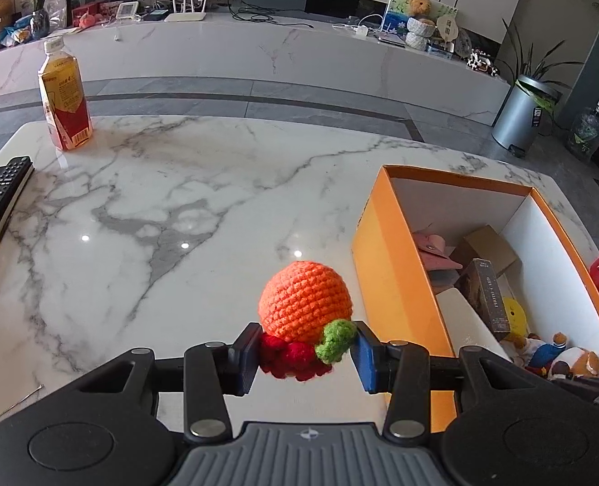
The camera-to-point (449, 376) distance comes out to 8.9 centimeters.
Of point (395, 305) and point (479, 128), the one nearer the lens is point (395, 305).
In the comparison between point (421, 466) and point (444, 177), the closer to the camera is point (421, 466).
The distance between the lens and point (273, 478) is 4.6 centimeters.
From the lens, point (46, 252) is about 31.1 centimeters away.
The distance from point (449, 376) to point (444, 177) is 26.9 centimeters.
